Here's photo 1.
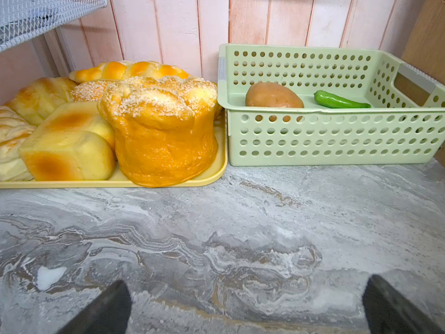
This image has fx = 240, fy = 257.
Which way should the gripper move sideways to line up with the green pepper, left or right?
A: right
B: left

A

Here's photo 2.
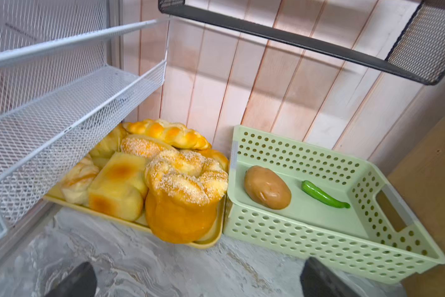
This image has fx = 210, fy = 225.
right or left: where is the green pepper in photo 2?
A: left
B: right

B

